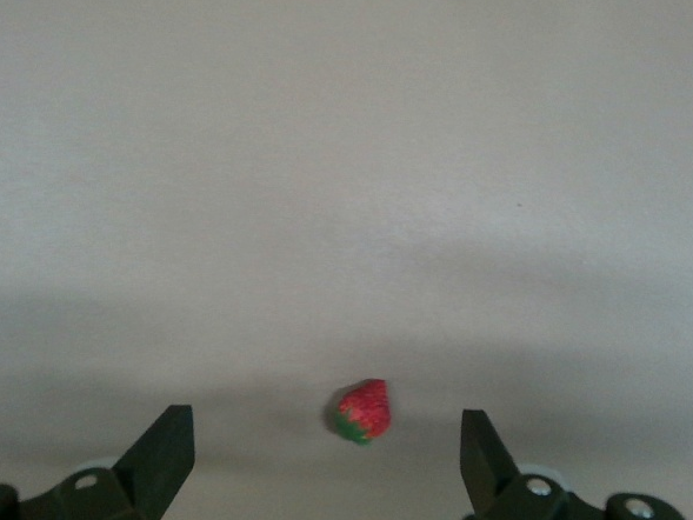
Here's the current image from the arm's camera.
Query: Which of the point at column 18, row 58 and the point at column 560, row 488 is at the greater distance from the camera?
a. the point at column 560, row 488 b. the point at column 18, row 58
Result: b
Query: distance from camera to the point at column 374, row 155?
a. 0.574m b. 0.289m c. 1.141m
Result: b
Query: Tell which is farther away: the point at column 346, row 474 or the point at column 145, row 459.
a. the point at column 145, row 459 b. the point at column 346, row 474
Result: b
Query: I want to know how far the point at column 401, row 439 is from the camera.
a. 0.284m b. 0.431m
Result: a
